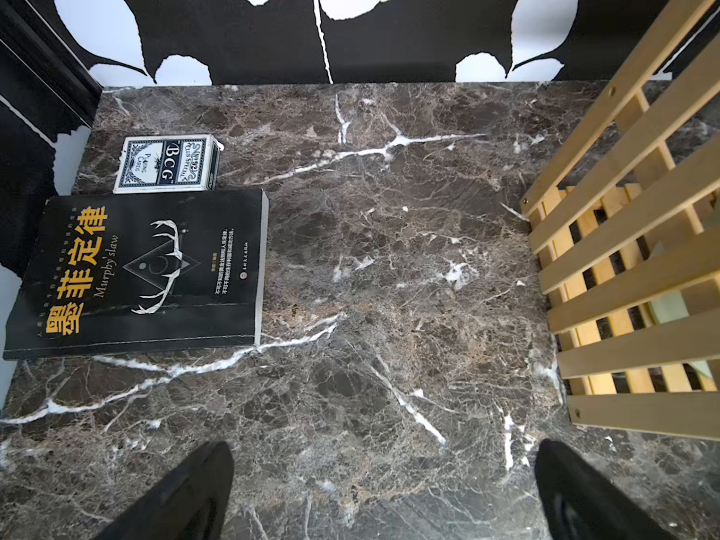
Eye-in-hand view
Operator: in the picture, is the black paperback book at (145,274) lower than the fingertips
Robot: no
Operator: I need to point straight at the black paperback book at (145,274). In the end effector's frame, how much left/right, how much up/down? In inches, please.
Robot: left: 8.5 inches, down: 1.7 inches
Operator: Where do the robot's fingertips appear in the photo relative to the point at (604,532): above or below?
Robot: above
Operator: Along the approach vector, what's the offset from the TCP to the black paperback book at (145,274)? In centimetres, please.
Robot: 19.6 centimetres
